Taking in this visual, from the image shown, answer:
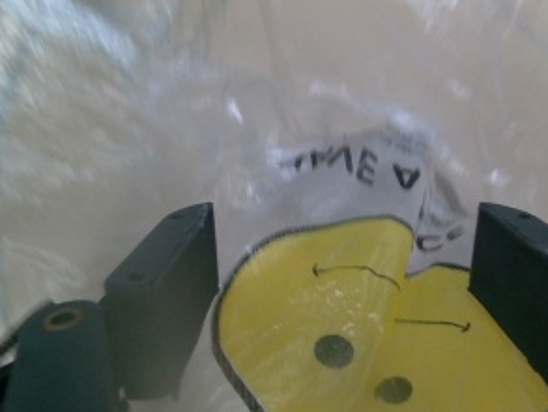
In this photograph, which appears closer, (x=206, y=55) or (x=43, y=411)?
(x=43, y=411)

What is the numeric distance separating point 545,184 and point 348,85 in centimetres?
13.3

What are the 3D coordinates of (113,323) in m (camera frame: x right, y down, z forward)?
(-0.027, 0.020, 0.071)

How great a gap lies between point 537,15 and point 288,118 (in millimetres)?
178

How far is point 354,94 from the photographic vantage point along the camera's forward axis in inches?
10.18

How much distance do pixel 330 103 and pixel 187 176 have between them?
0.331 ft

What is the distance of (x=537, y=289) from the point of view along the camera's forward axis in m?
0.07

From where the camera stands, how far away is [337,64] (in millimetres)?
262

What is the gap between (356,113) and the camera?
0.834 feet

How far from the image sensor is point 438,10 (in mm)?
254

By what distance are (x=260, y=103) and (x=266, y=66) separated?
27mm

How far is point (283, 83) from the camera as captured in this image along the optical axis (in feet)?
0.88

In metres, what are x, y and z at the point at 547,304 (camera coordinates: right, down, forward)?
(0.051, 0.018, 0.071)

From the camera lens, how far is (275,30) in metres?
0.27

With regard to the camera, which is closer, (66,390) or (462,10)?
(66,390)

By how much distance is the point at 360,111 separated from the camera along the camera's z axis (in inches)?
10.01

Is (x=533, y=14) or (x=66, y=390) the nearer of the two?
(x=66, y=390)

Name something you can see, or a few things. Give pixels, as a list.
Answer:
- bag [146,120]
